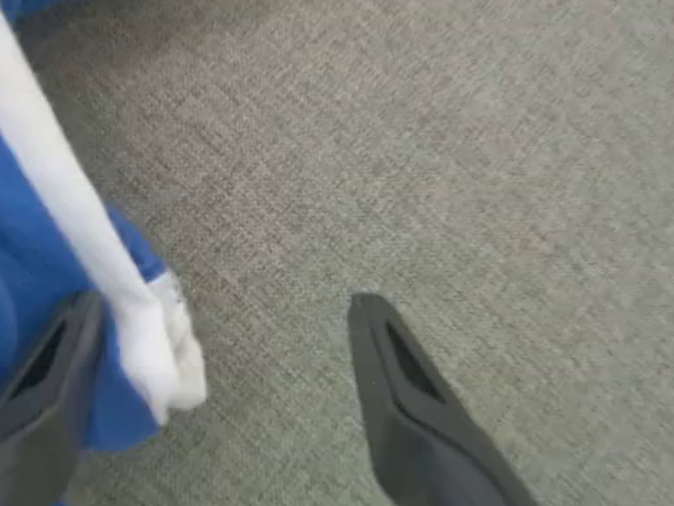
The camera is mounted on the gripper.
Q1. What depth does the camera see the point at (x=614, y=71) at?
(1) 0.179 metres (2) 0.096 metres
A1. 1

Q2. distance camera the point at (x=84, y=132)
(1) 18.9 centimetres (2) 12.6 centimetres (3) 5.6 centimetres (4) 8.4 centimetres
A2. 2

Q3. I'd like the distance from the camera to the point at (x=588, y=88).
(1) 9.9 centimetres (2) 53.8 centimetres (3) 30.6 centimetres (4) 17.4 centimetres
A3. 4

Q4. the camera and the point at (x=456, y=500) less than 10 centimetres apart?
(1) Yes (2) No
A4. 1

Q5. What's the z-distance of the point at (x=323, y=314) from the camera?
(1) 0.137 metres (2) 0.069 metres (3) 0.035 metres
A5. 1

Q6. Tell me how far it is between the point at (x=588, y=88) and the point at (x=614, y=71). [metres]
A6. 0.011 metres

